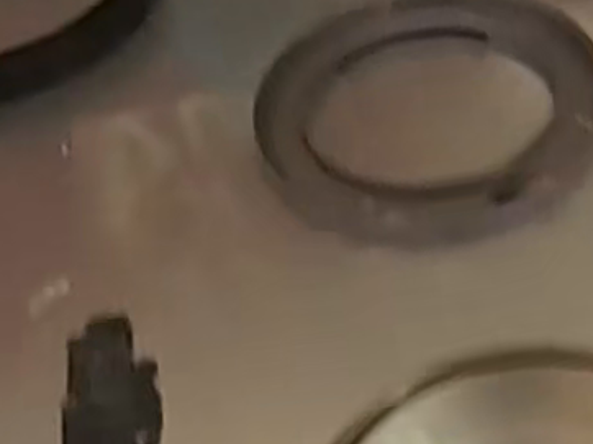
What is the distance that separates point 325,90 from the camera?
1.793 ft

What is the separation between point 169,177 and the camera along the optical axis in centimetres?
52.0

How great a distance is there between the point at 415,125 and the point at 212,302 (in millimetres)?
142

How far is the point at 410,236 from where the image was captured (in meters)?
0.47

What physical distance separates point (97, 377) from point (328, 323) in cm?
10.3

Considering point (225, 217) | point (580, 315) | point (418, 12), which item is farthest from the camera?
point (418, 12)

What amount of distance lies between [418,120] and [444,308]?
0.12 metres

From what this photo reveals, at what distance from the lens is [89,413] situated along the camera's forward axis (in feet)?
1.43

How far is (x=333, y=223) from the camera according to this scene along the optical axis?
0.48 m

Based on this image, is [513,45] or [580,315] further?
[513,45]

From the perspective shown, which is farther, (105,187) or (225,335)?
(105,187)

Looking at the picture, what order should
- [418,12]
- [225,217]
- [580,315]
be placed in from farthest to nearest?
[418,12] → [225,217] → [580,315]

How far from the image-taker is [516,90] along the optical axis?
514 millimetres

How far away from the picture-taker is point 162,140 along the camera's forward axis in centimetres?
54.1

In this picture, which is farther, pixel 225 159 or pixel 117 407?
pixel 225 159

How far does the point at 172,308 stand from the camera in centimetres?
46.5

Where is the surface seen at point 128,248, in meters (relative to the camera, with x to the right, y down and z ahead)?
(-0.081, 0.013, 0.496)

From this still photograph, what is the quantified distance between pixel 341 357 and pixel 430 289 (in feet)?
0.17

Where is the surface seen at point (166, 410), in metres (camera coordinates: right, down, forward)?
(-0.054, 0.079, 0.428)

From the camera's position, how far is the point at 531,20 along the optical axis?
21.65 inches

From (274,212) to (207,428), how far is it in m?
0.12

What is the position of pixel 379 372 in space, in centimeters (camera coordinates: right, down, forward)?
(3.7, 6.7, 43.7)

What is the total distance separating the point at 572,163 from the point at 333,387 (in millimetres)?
162
